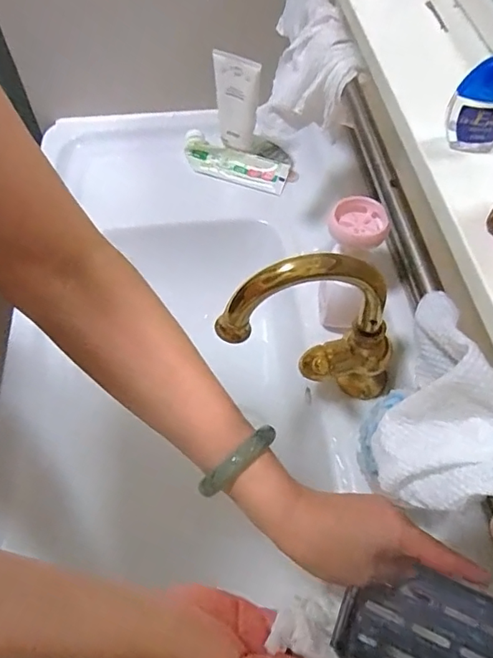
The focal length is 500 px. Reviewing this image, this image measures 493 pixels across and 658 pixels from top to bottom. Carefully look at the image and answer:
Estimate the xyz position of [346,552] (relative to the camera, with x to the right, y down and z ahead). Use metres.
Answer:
(0.064, 0.143, 0.326)

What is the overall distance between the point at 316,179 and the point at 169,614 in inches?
24.28

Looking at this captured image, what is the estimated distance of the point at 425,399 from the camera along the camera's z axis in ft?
0.958

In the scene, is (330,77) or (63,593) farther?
(330,77)

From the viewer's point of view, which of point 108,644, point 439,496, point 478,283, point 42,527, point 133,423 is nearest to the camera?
point 478,283

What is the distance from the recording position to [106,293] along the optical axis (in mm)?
341

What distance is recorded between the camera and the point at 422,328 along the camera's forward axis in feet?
1.058

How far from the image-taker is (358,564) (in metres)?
0.329

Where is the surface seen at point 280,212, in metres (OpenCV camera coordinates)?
(0.052, -0.180, 0.762)

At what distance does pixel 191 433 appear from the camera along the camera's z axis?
343 millimetres

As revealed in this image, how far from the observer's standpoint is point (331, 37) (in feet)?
1.602

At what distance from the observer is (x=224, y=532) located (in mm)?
588

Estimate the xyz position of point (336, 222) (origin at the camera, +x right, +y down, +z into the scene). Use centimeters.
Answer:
(9.5, -11.3, 52.3)

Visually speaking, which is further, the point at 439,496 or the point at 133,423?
the point at 133,423

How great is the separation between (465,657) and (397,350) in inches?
11.82

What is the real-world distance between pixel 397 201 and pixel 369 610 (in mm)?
299

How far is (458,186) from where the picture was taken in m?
0.284

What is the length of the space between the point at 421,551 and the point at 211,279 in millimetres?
526

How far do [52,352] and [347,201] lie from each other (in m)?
0.399

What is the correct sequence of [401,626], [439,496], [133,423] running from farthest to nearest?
1. [133,423]
2. [401,626]
3. [439,496]

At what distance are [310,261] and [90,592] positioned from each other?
29.8cm

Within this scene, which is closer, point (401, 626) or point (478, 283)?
point (478, 283)

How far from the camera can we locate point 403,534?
13.19 inches
